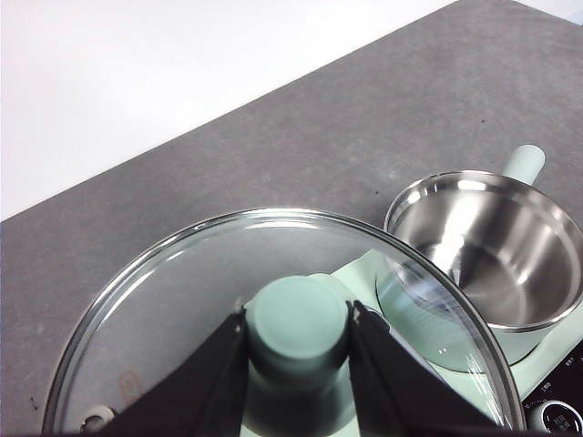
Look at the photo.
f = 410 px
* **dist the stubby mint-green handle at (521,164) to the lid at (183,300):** 0.381 metres
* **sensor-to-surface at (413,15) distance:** 0.825 metres
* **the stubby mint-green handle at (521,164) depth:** 0.419 metres
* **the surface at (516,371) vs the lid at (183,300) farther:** the surface at (516,371)
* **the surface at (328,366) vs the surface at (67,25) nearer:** the surface at (328,366)
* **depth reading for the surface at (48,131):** 0.531 metres
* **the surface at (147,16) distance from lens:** 0.518 metres
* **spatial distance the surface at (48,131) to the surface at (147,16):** 0.192 metres
